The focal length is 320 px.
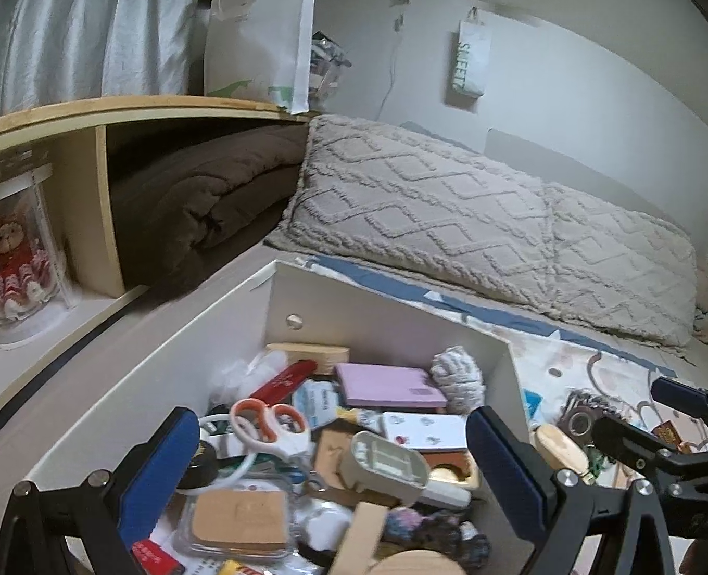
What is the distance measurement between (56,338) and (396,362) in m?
0.422

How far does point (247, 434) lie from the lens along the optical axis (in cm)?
18.8

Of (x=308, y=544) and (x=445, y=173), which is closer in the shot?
(x=308, y=544)

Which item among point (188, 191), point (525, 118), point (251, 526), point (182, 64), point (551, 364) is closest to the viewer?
point (251, 526)

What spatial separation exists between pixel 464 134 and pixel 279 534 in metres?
1.252

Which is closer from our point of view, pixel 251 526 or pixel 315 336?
pixel 251 526

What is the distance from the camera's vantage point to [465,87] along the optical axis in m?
0.898

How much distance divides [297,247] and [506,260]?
1.514ft

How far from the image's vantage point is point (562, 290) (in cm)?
68.3

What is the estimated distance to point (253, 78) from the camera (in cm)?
61.9

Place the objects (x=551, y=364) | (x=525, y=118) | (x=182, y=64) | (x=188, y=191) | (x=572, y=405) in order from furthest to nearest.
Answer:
(x=525, y=118) → (x=182, y=64) → (x=551, y=364) → (x=188, y=191) → (x=572, y=405)

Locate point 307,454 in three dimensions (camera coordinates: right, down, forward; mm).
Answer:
(-32, 121, 208)

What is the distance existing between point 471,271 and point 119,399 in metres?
0.653

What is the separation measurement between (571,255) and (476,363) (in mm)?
615

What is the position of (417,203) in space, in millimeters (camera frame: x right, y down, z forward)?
(140, -185, 675)

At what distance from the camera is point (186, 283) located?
430 millimetres

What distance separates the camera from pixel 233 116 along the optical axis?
0.524 meters

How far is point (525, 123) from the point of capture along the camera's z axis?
0.965m

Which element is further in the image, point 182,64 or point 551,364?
point 182,64

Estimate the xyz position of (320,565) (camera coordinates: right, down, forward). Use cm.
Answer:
(-1.7, 16.5, 13.8)

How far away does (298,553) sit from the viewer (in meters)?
0.142

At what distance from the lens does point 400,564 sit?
0.124 metres

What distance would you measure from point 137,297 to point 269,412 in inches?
12.83
